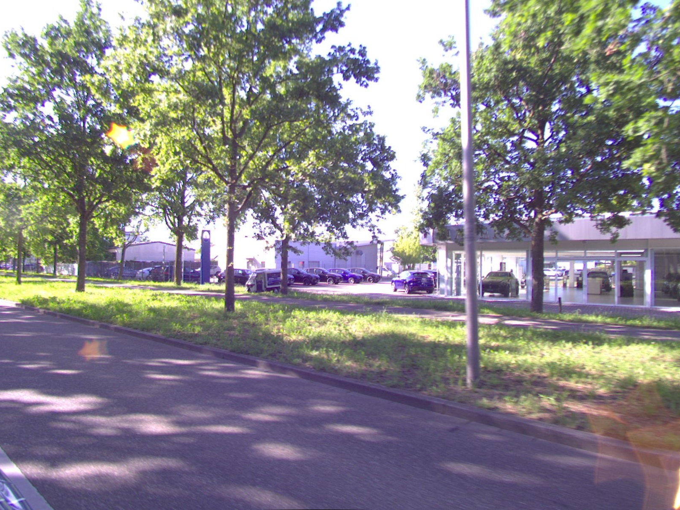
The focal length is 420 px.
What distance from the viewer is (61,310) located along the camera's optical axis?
1294 centimetres

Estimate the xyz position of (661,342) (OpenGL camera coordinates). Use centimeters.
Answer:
(555, -148, -765)

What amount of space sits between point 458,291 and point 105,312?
22.5 meters

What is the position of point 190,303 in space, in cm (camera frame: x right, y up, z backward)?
(-552, -174, -1539)

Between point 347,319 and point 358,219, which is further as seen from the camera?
point 358,219

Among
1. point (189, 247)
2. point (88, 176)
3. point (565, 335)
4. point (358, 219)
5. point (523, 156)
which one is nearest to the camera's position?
point (565, 335)

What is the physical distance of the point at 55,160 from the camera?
56.5 ft

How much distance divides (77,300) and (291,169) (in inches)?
446

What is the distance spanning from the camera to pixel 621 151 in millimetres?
11795

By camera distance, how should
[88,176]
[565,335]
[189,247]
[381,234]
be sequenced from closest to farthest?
[565,335] < [88,176] < [381,234] < [189,247]

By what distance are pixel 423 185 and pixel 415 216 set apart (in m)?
51.7

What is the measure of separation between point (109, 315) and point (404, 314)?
8473mm

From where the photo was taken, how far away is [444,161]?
13481 mm

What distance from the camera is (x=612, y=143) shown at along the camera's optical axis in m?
11.1

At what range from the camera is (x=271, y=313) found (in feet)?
40.4

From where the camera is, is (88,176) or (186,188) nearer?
(88,176)

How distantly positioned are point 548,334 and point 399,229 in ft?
195

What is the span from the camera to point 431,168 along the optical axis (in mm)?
13712

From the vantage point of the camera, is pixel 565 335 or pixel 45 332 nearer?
pixel 565 335

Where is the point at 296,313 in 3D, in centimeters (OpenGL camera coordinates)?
(-129, -168, -1236)

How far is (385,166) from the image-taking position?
1238cm

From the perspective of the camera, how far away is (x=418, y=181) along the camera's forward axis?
581 inches

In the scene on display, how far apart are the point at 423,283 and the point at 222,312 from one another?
21592 mm
